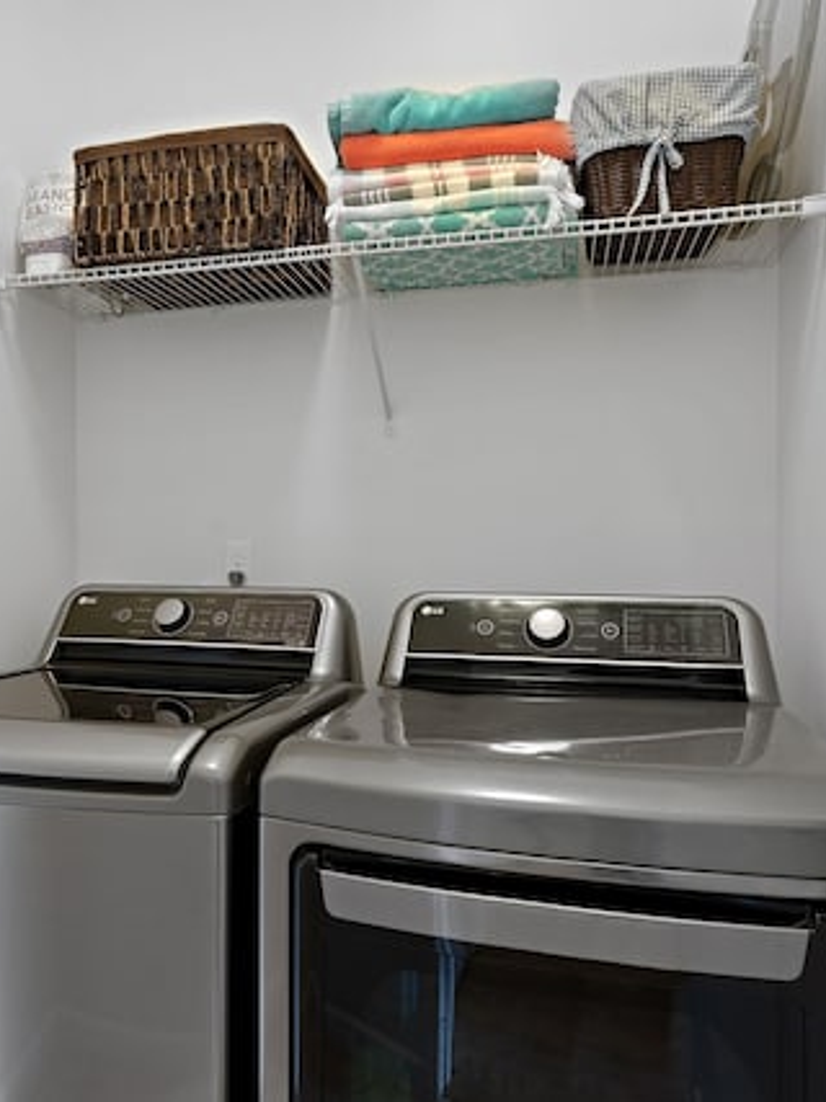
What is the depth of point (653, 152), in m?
1.286
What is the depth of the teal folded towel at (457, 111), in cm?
134.7
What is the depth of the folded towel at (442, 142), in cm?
134.7
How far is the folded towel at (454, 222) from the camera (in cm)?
134.5
